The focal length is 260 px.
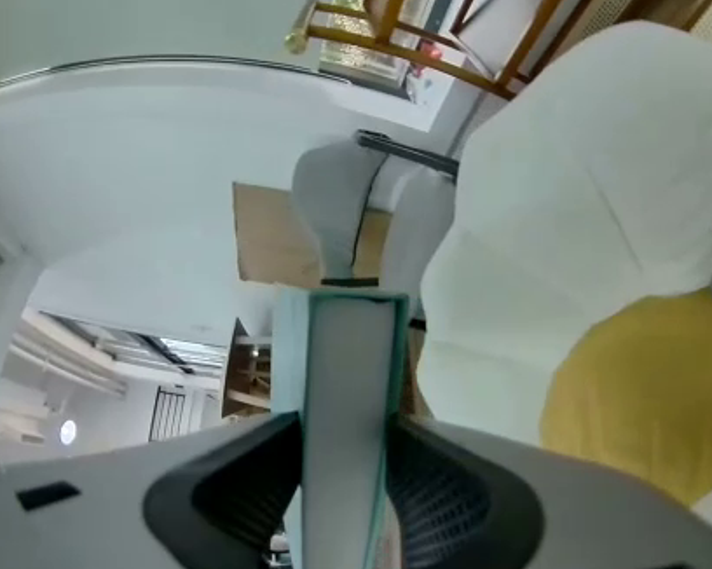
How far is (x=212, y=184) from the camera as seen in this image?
0.909 meters

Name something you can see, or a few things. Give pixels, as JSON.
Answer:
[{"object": "book", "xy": [341, 384]}]

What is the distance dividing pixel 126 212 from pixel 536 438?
1.680 metres

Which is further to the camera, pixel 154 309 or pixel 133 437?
pixel 133 437

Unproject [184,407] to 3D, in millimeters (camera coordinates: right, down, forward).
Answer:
(-4258, 3067, 5430)

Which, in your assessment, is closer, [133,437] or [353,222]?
[353,222]

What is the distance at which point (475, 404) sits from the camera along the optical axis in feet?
1.691

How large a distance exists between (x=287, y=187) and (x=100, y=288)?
6.119 ft

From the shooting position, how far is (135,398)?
16.149 ft

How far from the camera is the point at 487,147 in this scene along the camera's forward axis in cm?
36.1

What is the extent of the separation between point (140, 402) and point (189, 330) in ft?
17.070

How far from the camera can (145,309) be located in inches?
72.03

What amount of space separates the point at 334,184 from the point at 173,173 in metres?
0.637

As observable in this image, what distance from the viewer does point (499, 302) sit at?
474 mm

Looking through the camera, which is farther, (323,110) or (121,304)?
(121,304)

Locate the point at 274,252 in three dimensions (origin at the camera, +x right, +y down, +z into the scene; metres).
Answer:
(-0.388, -0.156, 1.221)

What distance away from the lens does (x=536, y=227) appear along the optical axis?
14.55 inches

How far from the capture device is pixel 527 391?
1.554 ft
